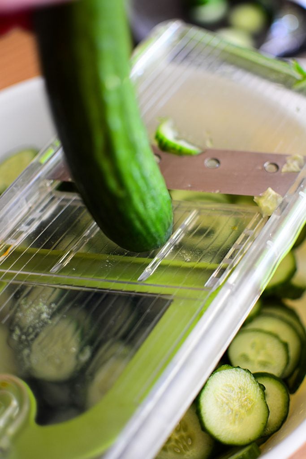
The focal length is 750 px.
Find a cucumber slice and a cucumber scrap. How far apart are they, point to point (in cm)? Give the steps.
Cucumber slice: pixel (233, 407), depth ≈ 32.7 cm
Cucumber scrap: pixel (173, 140), depth ≈ 36.2 cm
Difference across the image ≈ 12.4 cm
Depth difference = 36.2 − 32.7 = 3.5 cm
Total distance = √(difference across the image² + depth difference²) = √(12.4² + 3.5²) = 12.9 cm
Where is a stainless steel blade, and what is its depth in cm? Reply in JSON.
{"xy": [217, 171], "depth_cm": 34.2}
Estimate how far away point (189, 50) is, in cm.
41.4
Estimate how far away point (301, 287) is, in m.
0.380
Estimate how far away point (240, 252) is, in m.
0.313
